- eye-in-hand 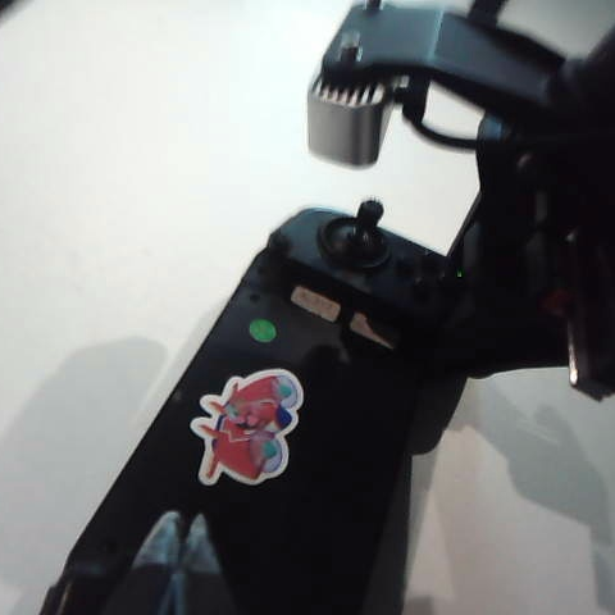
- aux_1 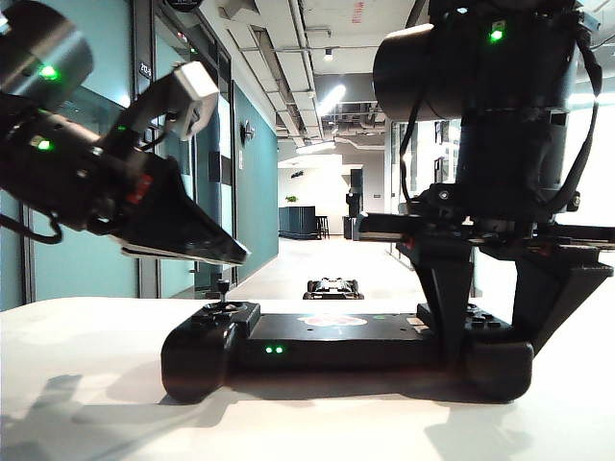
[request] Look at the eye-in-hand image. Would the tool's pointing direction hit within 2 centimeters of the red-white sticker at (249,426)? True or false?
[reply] False
